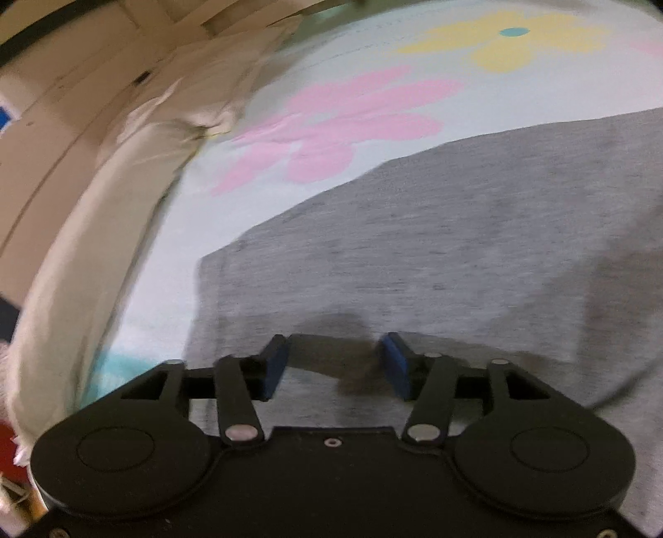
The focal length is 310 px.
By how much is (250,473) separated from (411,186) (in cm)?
19.2

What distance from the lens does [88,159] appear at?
0.500 metres

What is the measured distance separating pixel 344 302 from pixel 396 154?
143 millimetres

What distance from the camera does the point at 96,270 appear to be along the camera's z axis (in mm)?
299

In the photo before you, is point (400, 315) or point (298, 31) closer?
point (400, 315)

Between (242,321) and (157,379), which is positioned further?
(242,321)

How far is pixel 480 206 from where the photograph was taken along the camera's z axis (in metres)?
0.171

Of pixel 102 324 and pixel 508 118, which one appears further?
pixel 102 324

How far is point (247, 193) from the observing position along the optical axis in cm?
30.5

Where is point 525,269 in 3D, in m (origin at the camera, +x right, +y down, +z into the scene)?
(0.096, -0.001, 0.134)

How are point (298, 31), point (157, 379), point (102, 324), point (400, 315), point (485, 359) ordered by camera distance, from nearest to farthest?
point (157, 379) → point (485, 359) → point (400, 315) → point (102, 324) → point (298, 31)

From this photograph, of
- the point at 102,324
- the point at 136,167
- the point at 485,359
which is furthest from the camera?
the point at 136,167

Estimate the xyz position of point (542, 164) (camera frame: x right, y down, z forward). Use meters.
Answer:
(0.145, -0.075, 0.169)

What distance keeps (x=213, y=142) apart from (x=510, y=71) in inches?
17.67

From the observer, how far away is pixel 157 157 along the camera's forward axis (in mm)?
413

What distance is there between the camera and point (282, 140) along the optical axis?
34.2cm

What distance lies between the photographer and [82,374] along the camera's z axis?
0.255m

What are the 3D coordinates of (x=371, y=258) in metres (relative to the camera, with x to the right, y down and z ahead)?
(0.021, -0.008, 0.175)

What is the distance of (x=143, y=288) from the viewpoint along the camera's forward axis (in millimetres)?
303

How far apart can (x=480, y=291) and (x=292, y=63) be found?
2.014ft

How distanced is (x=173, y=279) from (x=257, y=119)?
0.282 m

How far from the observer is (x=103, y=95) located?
0.520 m

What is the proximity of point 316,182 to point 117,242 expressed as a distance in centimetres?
28.3
